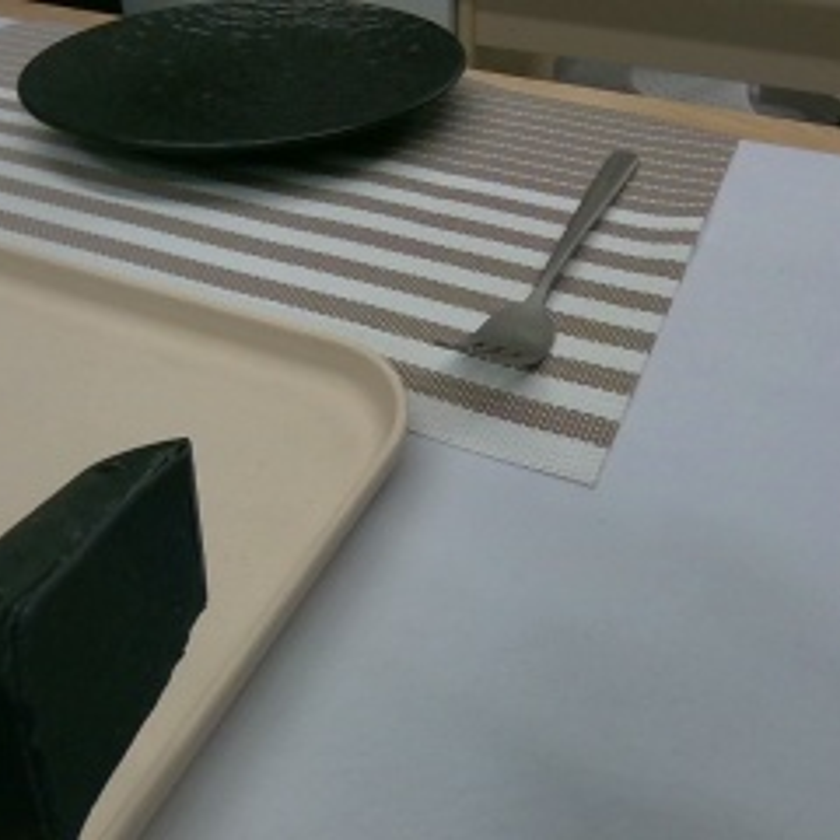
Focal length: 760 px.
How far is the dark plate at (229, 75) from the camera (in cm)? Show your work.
Real size ≈ 19.9 cm
Edges: (22, 77), (456, 77)
Size in the image = 456 − 22 = 434 px
Depth = focal length × real size / size in the image = 760 × 19.9 / 434 = 34.8 cm
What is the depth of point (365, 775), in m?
0.140
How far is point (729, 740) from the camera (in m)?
0.146
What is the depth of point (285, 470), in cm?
19.4
